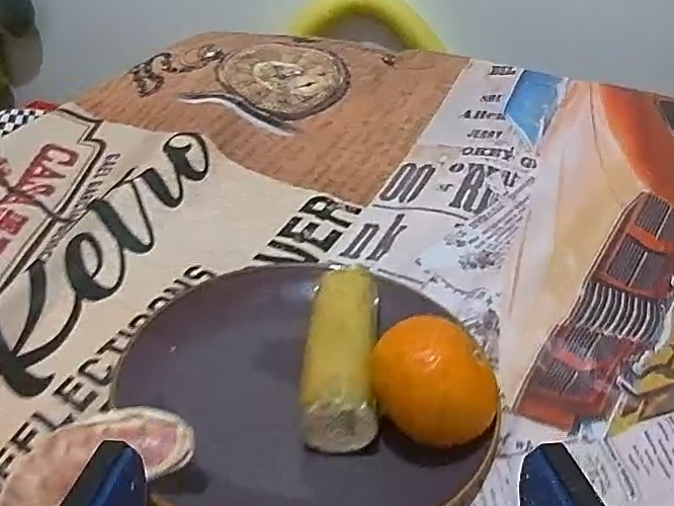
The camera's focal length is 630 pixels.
I'm trying to figure out the layout here. Is the orange at (x=434, y=384) on the left or the right of the plate at (x=221, y=355) in the photo? -> Right
Pretend the robot grabs the orange at (x=434, y=384) and brings it to the newspaper-print cloth at (x=575, y=224). Does the gripper carry it left or right in the frame? -> Right
The orange at (x=434, y=384) is fixed. To meet it, should the newspaper-print cloth at (x=575, y=224) go farther from the camera or closer to the camera? Reply with one of those two words. -> Closer
which way does the orange at (x=434, y=384) move in the image to get to the newspaper-print cloth at (x=575, y=224), up or down? -> Up
